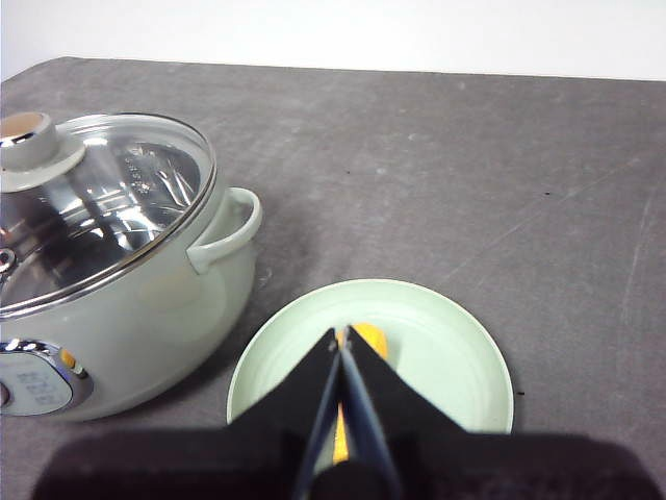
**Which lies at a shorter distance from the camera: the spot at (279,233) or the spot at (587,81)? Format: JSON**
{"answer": "spot at (279,233)"}

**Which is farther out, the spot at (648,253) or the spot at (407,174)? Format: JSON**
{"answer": "spot at (407,174)"}

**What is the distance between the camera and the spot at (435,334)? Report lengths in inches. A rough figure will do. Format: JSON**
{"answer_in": 15}

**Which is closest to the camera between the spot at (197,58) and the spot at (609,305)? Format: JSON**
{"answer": "spot at (609,305)"}

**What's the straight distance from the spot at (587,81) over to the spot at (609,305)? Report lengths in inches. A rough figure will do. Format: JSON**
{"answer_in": 16}

